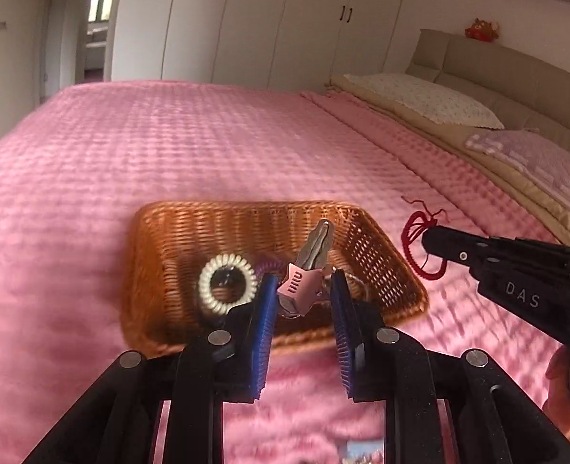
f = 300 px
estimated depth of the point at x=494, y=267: 0.110 m
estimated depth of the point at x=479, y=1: 1.096 m
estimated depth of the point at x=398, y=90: 1.102 m
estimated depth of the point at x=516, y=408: 0.043 m
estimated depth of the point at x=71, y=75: 2.463 m
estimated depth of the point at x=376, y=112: 1.123 m
